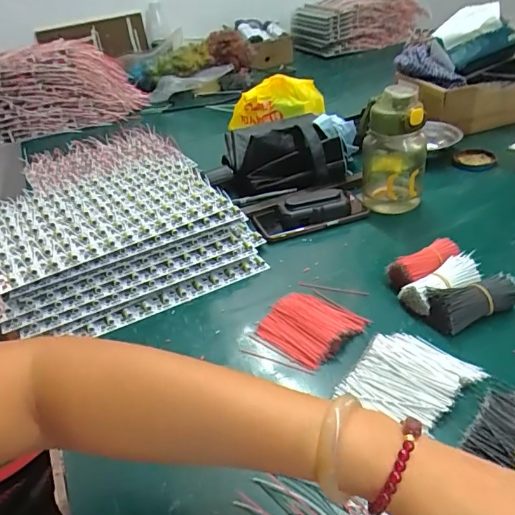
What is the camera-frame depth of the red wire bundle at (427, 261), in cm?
54.6
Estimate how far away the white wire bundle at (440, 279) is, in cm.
51.2
